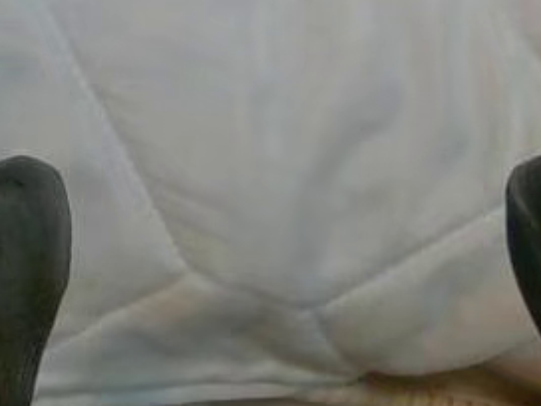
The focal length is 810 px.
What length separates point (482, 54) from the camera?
212mm

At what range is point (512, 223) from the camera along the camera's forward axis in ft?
0.346

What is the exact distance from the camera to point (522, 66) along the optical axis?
0.214 meters

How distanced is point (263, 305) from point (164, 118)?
2.24 inches

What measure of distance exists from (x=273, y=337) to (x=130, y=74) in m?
0.082

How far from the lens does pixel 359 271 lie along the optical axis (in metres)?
0.216

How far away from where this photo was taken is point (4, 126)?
198 mm

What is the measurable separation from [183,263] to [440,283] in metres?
0.068

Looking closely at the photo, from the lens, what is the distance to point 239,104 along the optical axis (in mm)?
203

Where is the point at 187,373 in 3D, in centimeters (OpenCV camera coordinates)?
(-2.4, 4.7, 23.3)

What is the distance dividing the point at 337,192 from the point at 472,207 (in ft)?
0.117

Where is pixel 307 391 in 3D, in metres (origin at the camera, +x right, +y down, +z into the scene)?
(0.010, 0.055, 0.250)

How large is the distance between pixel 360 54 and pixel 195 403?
122 mm

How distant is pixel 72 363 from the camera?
0.219 meters

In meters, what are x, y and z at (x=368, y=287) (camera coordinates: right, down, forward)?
(0.025, 0.022, 0.219)

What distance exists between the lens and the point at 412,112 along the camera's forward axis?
20.9cm

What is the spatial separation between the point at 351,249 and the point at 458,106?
0.046m

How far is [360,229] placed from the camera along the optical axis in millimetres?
213
